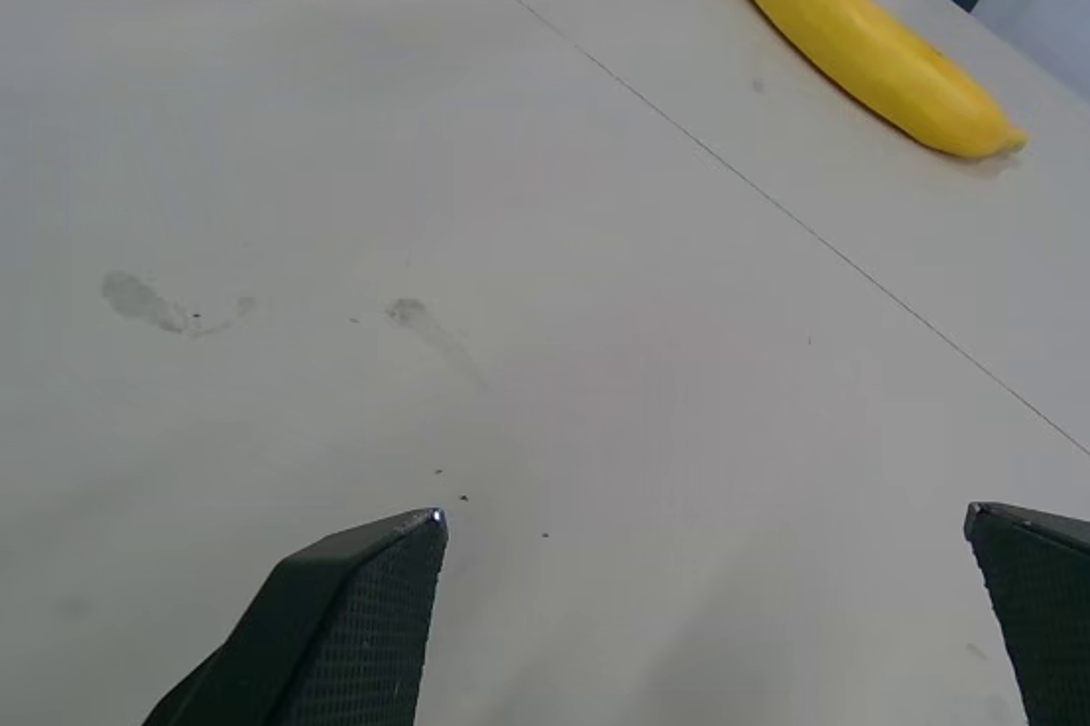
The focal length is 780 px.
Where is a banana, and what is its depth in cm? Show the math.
Pixel: (876, 65)
Endpoints: (854, 97), (907, 29)
Span in the image = √((907 - 854)² + (97 - 29)²) = 86 px
True span ≈ 3.7 cm
Depth = focal length · true span / span in the image = 780 · 3.7 / 86 = 33.6 cm
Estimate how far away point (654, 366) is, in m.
0.201
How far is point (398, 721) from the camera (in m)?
0.083
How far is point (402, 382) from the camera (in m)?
0.166
